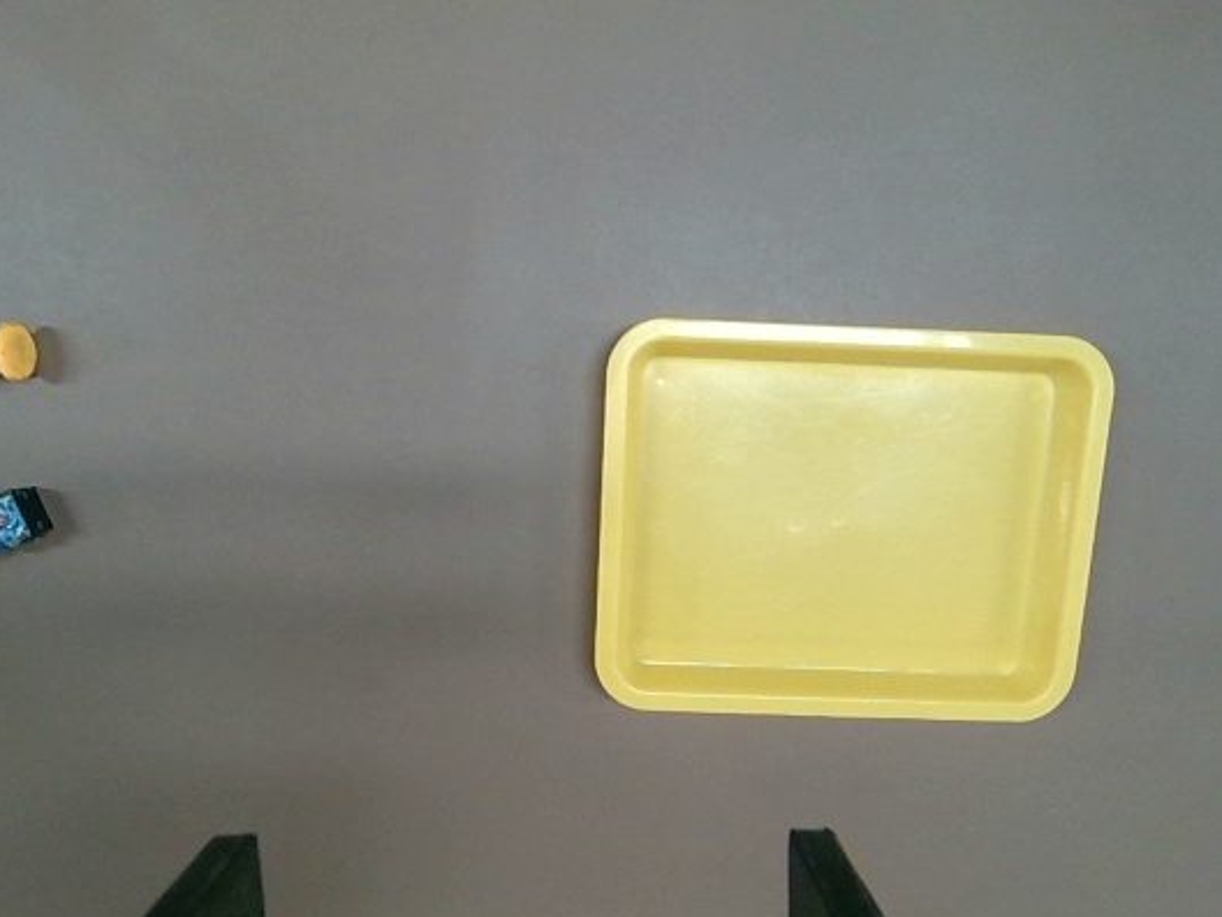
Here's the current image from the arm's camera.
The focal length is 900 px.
**width check, the yellow tray at <850, 519> vs 20 inches: is it wider
True or false?**
False

**Report the depth value at the yellow tray at <850, 519>.**
The z-distance from the camera to the yellow tray at <850, 519> is 24.6 inches.

